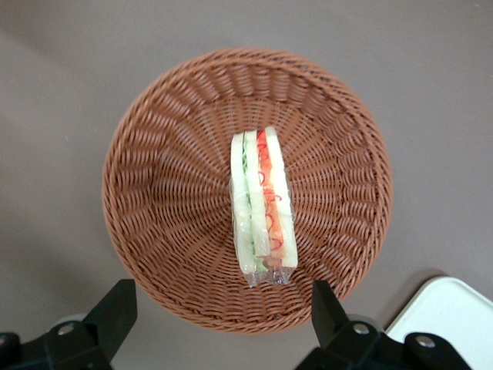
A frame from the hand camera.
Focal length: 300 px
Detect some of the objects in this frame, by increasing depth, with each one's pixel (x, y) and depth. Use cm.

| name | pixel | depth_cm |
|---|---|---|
| wrapped sandwich | [265, 242] | 23.5 |
| brown wicker basket | [166, 200] | 34.5 |
| white plastic tray | [447, 307] | 37.1 |

